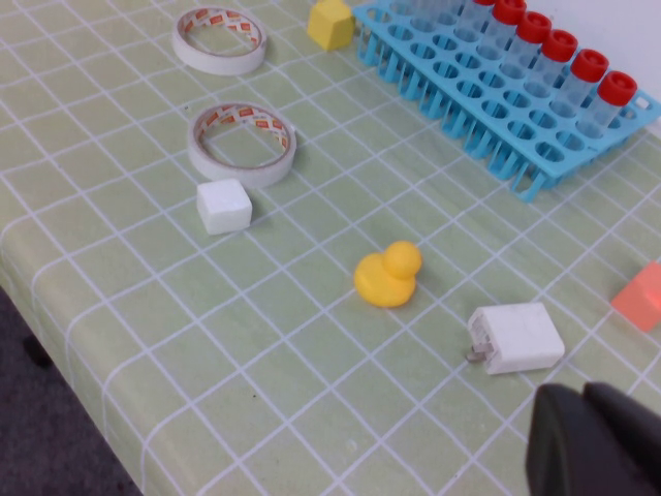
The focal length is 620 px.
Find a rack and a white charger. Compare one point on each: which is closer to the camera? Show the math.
Rack: at (485, 135), depth: about 58.8 cm
White charger: at (515, 337), depth: about 44.8 cm
Compare the depths: 44.8 < 58.8
Closer to the camera: white charger
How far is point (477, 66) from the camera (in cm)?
62.2
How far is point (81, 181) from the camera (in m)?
0.494
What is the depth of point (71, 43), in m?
0.594
